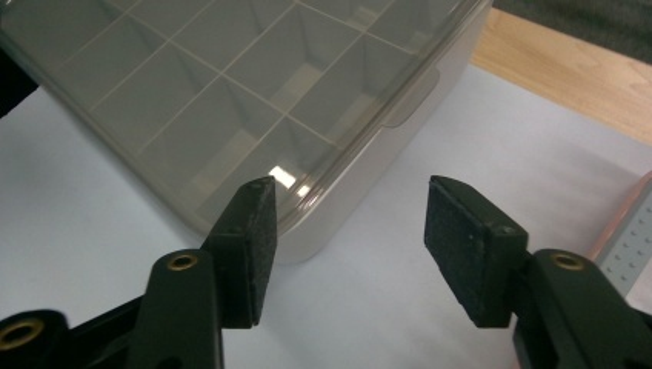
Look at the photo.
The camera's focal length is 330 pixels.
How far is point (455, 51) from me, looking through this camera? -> 0.193 m
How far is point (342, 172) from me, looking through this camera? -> 0.158 m
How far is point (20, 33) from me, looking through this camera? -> 0.255 m
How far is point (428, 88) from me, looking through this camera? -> 0.187 m
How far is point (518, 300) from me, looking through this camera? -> 0.070 m
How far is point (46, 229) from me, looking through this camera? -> 0.263 m
